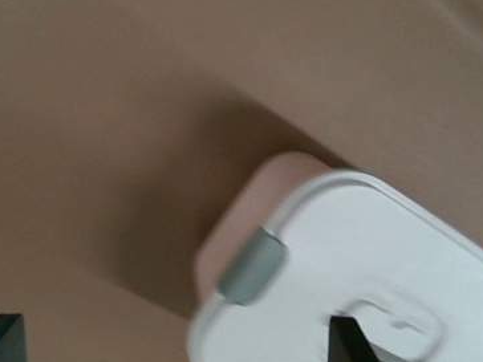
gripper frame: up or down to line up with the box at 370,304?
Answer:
Move the gripper down.
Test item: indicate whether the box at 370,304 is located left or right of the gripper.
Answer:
Confirmed: right.
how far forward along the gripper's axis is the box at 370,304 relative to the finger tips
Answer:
Close to 28.8 cm.
